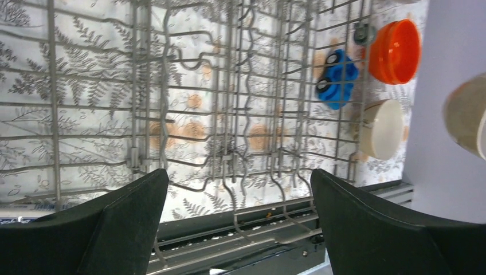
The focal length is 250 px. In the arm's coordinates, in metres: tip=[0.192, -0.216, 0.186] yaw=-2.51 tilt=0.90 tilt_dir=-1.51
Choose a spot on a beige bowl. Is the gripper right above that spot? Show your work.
Beige bowl: at (465, 106)
Where the gripper would land: (160, 137)
Error right in the image ≈ 0.304 m
Error up in the image ≈ 0.038 m
Image right, in the arm's axes = (cos(yaw), sin(yaw)) = (cos(-2.51), sin(-2.51)) = (-0.807, -0.590)
Image up, in the arm's axes = (-sin(yaw), cos(yaw)) = (0.590, -0.807)
Move = error right * image right + error up * image up = 0.304 * (-0.807, -0.590) + 0.038 * (0.590, -0.807) = (-0.223, -0.210) m
Goal = tip + move = (0.192, -0.216) + (-0.223, -0.210) = (-0.031, -0.426) m
Length of the move = sqrt((-0.223)^2 + (-0.210)^2) = 0.306 m
Lined up (within 0.02 m)? 0.306 >= 0.02, so no
